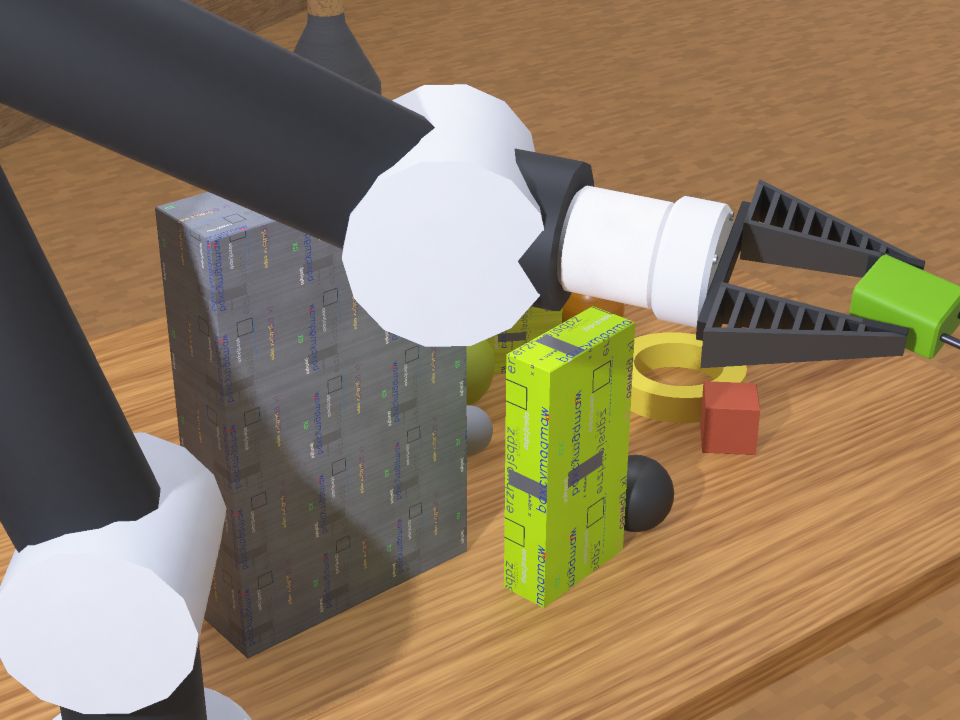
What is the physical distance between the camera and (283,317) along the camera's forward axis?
3.118 feet

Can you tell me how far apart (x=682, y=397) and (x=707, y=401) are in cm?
4.5

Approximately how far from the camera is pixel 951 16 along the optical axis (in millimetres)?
5043

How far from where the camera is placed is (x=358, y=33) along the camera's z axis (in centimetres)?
487.9

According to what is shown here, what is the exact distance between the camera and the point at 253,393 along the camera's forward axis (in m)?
0.957

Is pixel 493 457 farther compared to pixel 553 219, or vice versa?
pixel 493 457

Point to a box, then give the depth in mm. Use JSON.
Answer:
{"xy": [305, 423], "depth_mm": 995}

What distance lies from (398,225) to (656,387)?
561mm

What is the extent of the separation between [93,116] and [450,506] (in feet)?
1.541

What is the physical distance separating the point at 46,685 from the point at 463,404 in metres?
0.369

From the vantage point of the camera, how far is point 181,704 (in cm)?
86.6

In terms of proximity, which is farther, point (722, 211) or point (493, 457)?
point (493, 457)

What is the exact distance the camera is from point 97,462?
2.580 ft

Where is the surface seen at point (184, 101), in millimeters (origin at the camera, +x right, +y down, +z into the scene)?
(-137, -120, 733)

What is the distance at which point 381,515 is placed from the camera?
107.2 cm

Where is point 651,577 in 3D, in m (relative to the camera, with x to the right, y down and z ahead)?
(0.122, 0.154, 1.120)

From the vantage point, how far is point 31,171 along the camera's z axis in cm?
389.4

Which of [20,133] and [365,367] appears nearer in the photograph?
[365,367]
